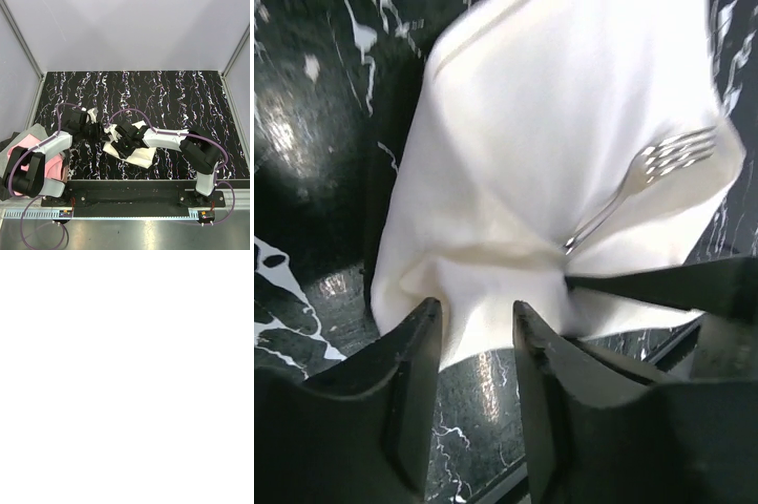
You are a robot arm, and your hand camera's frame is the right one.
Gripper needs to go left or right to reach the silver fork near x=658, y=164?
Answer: right
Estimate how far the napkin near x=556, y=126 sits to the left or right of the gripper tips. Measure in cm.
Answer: 3.7 centimetres to the right
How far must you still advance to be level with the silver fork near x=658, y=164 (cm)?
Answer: approximately 13.1 centimetres
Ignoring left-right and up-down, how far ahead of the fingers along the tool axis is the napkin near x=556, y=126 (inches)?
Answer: approximately 3.9 inches
